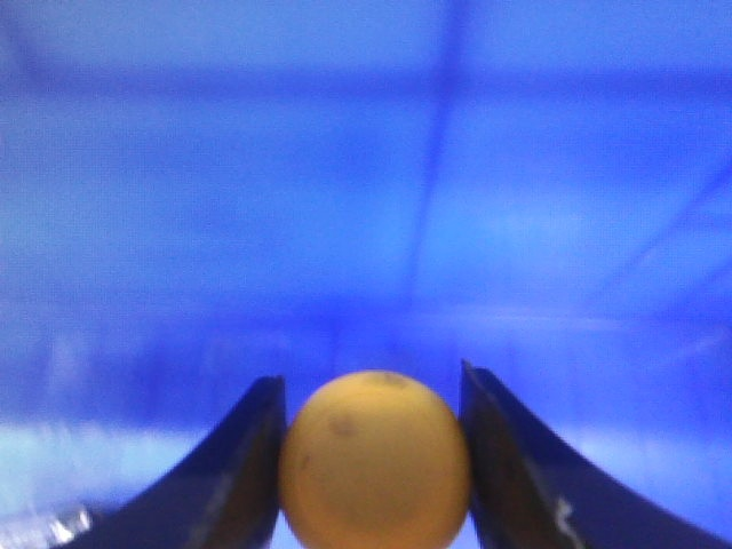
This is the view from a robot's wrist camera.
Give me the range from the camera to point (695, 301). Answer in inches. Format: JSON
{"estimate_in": 7.1}

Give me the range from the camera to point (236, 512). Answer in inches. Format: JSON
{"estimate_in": 3.0}

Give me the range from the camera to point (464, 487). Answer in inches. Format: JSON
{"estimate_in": 3.9}

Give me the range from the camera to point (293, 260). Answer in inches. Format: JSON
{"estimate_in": 6.5}

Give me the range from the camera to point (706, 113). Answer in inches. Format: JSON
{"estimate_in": 4.1}

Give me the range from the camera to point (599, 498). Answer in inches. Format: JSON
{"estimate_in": 2.8}

